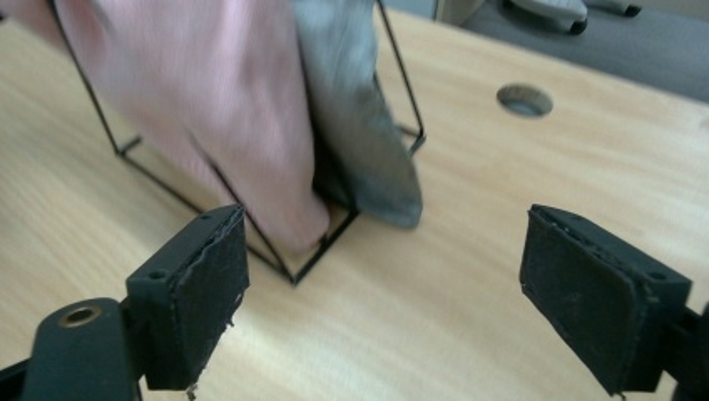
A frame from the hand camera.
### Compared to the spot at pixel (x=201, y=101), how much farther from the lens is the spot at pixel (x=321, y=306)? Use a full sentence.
How much farther the spot at pixel (x=321, y=306) is than the spot at pixel (x=201, y=101) from the camera: 5.6 cm.

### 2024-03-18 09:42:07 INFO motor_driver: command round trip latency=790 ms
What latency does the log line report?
The log line reports a latency of 790 ms.

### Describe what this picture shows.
An open black gripper is over a light wooden table, with pink and grey cloths in a black wire frame and a round hole in the tabletop.

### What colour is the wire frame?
The wire frame is black.

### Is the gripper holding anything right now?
No, the gripper's jaws are open and nothing is between them.

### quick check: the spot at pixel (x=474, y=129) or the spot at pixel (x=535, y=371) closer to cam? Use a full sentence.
Weighing the spot at pixel (x=474, y=129) against the spot at pixel (x=535, y=371) for camera distance, the nearer is the spot at pixel (x=535, y=371).

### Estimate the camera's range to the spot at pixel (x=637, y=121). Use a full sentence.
Relative to the camera, the spot at pixel (x=637, y=121) sits at a depth of 31.0 cm.

